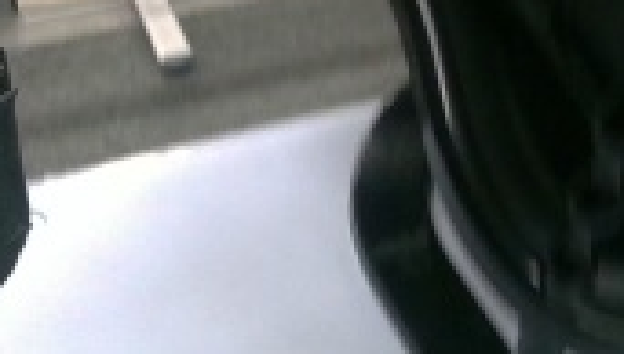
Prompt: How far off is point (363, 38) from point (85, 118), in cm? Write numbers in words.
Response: fifty-nine centimetres

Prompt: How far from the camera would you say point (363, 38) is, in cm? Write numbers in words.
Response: one hundred sixty-six centimetres

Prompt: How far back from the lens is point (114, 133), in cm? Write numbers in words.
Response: one hundred forty centimetres

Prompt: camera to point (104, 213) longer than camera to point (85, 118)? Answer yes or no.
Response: no

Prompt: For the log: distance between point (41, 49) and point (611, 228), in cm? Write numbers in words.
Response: one hundred fifty centimetres

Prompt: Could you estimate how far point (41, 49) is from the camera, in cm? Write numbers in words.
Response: one hundred fifty-six centimetres

